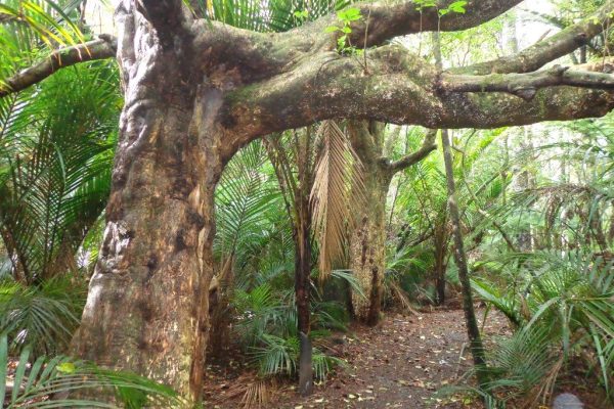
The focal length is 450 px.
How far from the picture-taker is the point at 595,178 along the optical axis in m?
3.24

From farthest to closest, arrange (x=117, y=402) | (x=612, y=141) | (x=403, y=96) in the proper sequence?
(x=612, y=141), (x=403, y=96), (x=117, y=402)

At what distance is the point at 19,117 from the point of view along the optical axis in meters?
3.40

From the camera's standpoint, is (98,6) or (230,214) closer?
(98,6)

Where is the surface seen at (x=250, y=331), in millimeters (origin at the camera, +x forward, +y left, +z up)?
(4703, 589, -1322)

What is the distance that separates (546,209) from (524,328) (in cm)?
87

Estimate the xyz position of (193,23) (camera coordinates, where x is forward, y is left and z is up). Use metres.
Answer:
(2.82, 0.70, 1.13)

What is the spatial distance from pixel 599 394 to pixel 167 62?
3495 mm

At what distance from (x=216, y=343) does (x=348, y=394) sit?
4.88ft

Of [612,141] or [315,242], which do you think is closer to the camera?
[612,141]

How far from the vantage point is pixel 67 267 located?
3.56 m

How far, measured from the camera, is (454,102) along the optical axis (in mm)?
2844

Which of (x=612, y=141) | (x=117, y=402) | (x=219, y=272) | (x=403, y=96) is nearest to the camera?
(x=117, y=402)

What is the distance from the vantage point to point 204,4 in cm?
325

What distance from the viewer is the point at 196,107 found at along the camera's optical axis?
2949mm

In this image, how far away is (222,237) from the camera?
16.1 ft

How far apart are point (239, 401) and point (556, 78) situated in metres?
3.38

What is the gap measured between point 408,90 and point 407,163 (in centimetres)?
366

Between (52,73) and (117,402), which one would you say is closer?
(117,402)

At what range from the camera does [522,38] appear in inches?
526

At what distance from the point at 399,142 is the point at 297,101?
666 centimetres

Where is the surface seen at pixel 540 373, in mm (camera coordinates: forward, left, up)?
(3146, -1623, -1176)

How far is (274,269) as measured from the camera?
18.2 feet
